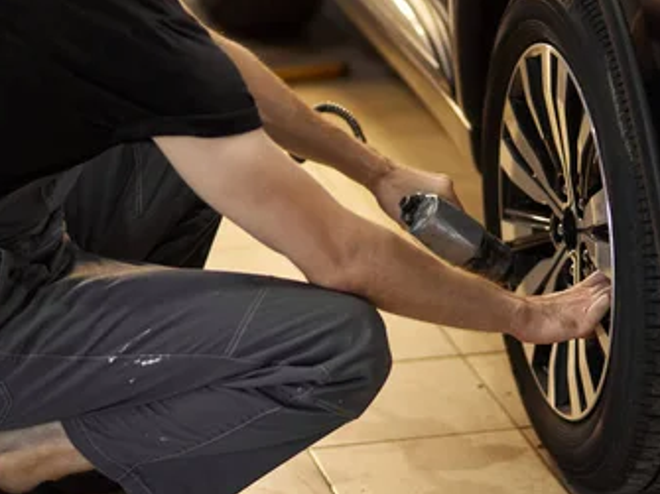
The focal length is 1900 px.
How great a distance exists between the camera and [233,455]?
2460 mm

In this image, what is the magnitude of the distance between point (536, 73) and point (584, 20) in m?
0.25

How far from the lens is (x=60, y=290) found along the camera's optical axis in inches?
98.4

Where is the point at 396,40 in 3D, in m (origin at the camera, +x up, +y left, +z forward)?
(0.37, -0.12, 3.41)

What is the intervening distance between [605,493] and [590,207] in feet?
1.52

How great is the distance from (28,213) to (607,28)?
792 millimetres

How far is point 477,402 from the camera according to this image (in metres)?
3.18

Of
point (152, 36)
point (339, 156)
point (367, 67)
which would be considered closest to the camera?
point (152, 36)

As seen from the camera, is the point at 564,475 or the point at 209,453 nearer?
the point at 209,453

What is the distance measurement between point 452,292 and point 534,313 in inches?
5.5

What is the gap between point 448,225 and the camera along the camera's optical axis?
8.46ft

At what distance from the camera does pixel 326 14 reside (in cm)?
526

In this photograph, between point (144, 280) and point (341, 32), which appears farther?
point (341, 32)

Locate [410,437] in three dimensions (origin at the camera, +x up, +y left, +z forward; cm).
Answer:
(-31, -13, 306)

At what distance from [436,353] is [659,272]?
93 cm

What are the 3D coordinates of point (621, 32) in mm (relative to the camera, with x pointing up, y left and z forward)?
(274, -372, 2411)

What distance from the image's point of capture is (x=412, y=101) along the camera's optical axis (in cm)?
460

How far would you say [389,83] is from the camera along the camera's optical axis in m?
4.72

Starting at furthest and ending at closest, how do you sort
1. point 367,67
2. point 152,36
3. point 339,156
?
point 367,67 → point 339,156 → point 152,36

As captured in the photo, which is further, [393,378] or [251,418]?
[393,378]

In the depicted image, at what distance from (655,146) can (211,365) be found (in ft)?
2.04

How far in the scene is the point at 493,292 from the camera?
95.5 inches

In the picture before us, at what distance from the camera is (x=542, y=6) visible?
2.67 meters
